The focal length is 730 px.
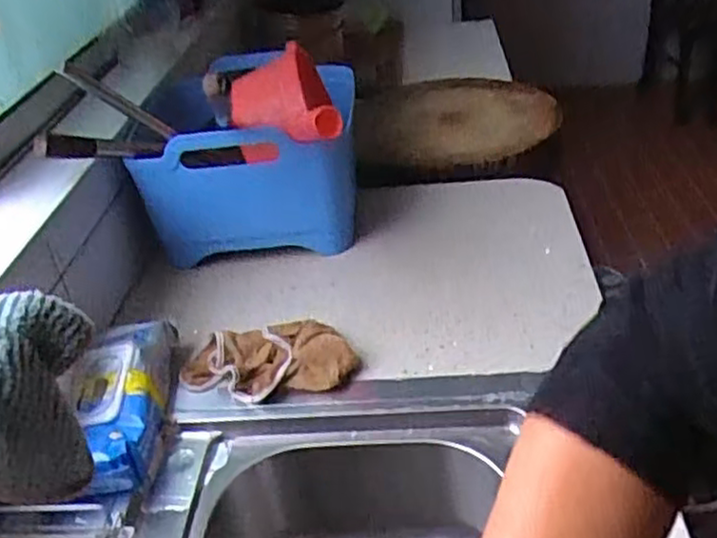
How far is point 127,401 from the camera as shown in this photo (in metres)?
0.722

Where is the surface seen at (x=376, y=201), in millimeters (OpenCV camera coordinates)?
(27, -101, 1102)

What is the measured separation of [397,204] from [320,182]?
0.191 m

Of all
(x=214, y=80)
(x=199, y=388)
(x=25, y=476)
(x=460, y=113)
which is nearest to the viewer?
(x=25, y=476)

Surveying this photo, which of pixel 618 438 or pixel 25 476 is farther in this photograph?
pixel 25 476

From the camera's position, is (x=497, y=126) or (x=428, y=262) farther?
(x=497, y=126)

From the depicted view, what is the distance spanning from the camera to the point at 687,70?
8.239 ft

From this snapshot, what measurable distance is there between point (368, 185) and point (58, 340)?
0.673m

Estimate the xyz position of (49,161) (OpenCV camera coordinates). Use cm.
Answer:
(-34.9, -12.2, 82.4)

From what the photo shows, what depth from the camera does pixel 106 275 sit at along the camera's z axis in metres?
0.887

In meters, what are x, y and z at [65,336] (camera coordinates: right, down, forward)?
(-0.199, 0.045, 0.495)

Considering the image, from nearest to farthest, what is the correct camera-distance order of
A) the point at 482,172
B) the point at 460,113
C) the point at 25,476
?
1. the point at 25,476
2. the point at 482,172
3. the point at 460,113

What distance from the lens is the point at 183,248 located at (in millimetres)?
956

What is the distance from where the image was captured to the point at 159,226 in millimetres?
944

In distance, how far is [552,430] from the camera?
33.9 centimetres

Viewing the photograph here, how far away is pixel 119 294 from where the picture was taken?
908 mm

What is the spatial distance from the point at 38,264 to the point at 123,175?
147 mm

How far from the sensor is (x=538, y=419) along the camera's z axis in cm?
34.8

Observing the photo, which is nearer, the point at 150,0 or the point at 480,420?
the point at 480,420

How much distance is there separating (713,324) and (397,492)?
50.7 centimetres

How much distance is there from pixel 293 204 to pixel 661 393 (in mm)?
683

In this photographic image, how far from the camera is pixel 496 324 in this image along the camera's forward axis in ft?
2.707

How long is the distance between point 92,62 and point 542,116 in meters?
0.778
